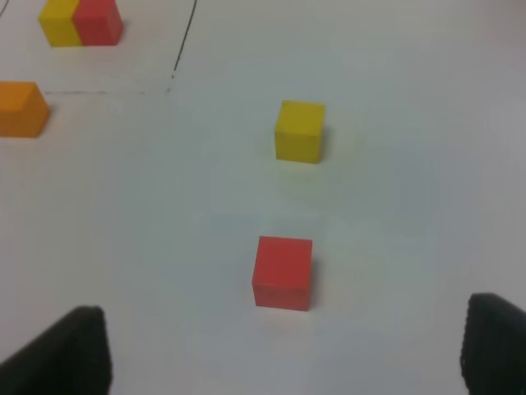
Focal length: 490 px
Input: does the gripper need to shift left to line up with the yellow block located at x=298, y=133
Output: no
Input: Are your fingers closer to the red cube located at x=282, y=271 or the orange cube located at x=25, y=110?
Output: Looks like the red cube.
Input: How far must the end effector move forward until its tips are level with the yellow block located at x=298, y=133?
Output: 32.9 centimetres along the approach axis.
